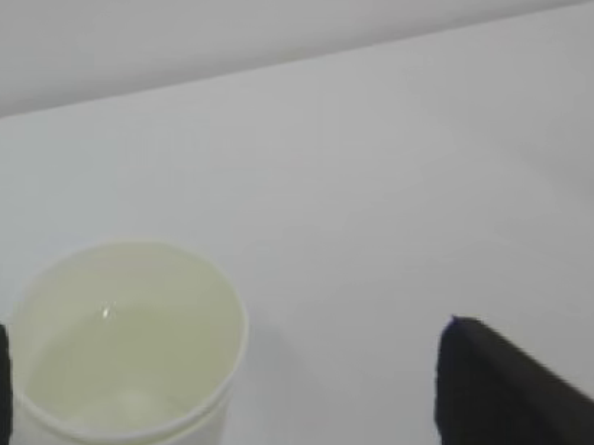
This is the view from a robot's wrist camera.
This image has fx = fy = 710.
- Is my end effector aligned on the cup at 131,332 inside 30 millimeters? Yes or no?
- No
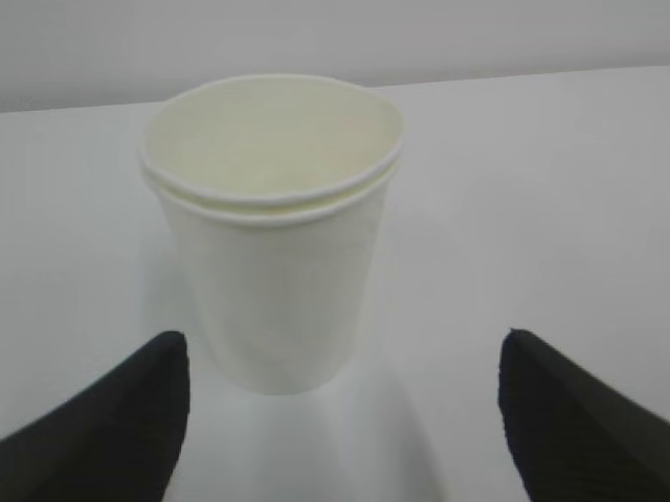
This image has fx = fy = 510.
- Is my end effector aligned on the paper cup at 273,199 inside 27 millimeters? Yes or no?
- No
